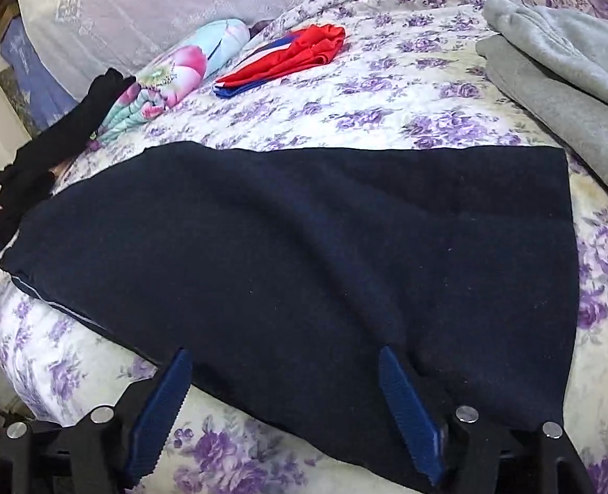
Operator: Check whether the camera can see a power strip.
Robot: No.
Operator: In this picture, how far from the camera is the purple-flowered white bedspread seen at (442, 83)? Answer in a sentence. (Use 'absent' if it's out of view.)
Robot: Looking through the camera, the purple-flowered white bedspread seen at (442, 83) is about 28.6 cm away.
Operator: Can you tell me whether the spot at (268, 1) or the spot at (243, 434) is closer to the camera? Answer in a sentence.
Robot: The nearer to the camera, of the spot at (268, 1) and the spot at (243, 434), is the spot at (243, 434).
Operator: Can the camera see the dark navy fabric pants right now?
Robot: Yes.
